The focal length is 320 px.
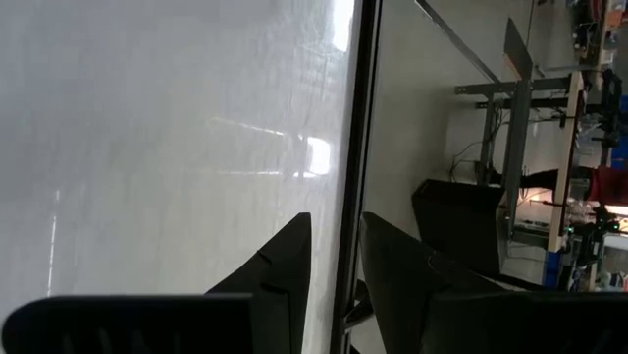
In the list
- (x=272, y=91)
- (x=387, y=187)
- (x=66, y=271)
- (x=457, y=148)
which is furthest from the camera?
(x=457, y=148)

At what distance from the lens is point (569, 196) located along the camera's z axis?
227.5 centimetres

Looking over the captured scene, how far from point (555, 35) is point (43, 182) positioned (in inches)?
270.40

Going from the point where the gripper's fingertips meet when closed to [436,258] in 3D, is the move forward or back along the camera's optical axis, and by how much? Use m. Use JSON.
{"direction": "back", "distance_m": 0.034}

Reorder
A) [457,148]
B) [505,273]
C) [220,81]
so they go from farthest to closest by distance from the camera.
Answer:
[457,148] → [505,273] → [220,81]

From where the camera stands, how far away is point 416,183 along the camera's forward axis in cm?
236.3

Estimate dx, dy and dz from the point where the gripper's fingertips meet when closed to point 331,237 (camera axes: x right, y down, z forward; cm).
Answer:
(1.2, 5.6, 27.6)

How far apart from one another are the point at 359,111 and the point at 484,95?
3.020 meters

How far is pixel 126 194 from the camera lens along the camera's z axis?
217 mm

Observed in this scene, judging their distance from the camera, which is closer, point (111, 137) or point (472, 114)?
point (111, 137)

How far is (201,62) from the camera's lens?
0.246m

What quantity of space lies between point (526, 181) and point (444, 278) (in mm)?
2896

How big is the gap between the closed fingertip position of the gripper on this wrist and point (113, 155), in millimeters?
176

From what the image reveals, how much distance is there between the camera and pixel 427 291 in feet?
0.207

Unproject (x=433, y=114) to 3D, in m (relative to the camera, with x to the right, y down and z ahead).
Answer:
(0.928, -0.468, 2.454)

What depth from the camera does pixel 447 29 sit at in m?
2.499

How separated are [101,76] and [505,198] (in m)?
2.363

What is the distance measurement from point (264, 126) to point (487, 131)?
2.945 meters

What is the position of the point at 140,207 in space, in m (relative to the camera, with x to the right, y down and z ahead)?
(-0.121, 0.023, 0.225)

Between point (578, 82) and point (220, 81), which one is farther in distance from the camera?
point (578, 82)

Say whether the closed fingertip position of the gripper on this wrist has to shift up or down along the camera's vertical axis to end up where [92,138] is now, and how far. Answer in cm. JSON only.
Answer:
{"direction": "up", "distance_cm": 4.2}

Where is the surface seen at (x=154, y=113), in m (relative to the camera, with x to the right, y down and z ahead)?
(-0.111, -0.044, 0.225)

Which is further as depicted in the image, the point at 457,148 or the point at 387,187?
the point at 457,148

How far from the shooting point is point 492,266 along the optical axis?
2283 millimetres

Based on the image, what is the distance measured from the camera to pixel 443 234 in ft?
7.770

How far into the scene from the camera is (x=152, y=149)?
0.745 feet

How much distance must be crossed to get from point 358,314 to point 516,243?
2.495 m
